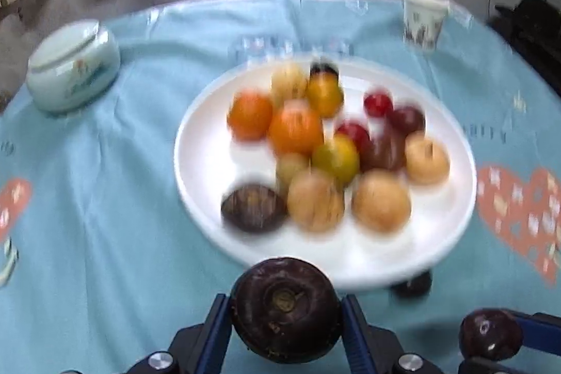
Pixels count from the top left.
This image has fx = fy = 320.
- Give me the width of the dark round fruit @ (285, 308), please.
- 4.1 cm, roughly.
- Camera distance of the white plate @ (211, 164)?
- Close to 26.0 cm.
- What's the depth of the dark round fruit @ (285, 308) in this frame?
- About 11.0 cm.
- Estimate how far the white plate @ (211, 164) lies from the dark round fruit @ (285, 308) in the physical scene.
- Estimated: 18.0 cm.
